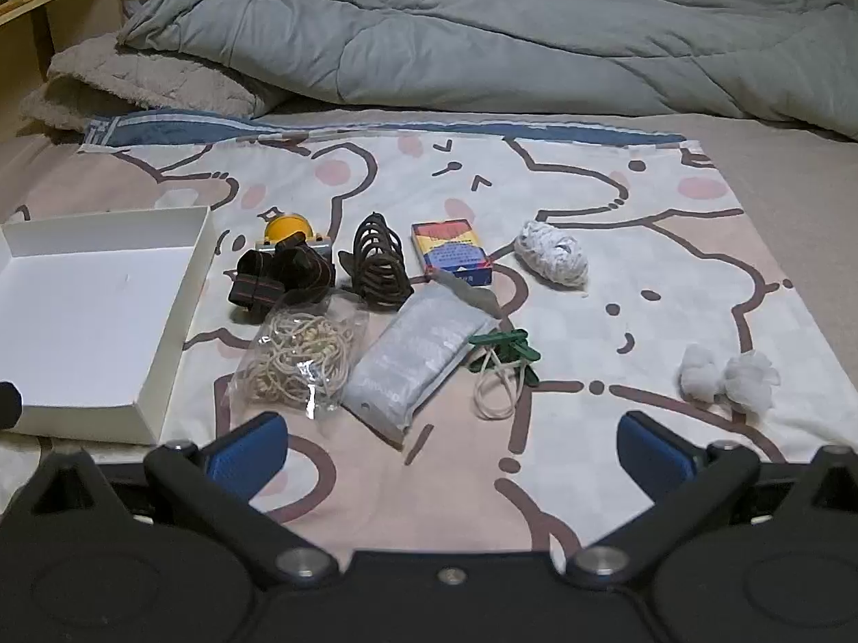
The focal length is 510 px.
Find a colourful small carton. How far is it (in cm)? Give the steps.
Position in the image: (451, 248)
Opposite edges: (419, 252), (484, 252)
Apparent size = 484 - 419 = 65 px
True size: about 6.2 cm
Distance = focal length * true size / apparent size = 510 * 6.2 / 65 = 48.6 cm
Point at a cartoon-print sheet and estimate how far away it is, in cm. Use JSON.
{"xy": [683, 269], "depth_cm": 48.4}
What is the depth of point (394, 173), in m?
0.595
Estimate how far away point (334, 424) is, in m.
0.350
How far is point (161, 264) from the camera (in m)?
0.485
